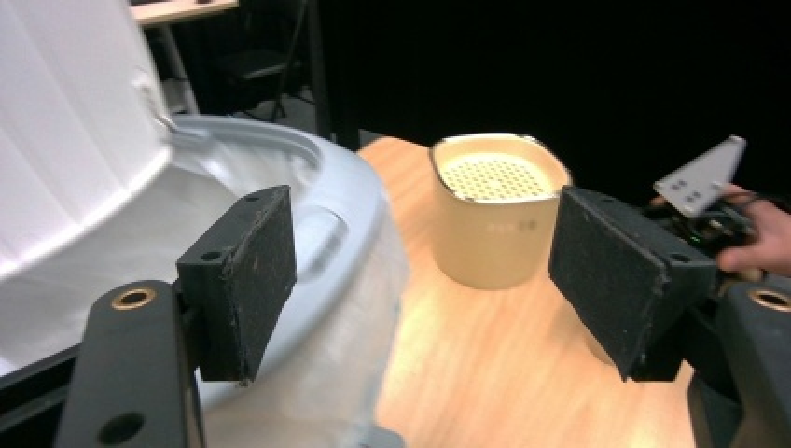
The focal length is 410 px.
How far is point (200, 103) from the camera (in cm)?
220.9
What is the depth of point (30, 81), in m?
0.192
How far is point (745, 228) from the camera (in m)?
0.387
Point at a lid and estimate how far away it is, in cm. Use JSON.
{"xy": [83, 135], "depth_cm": 21.5}
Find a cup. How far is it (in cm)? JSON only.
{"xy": [500, 178], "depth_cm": 47.0}
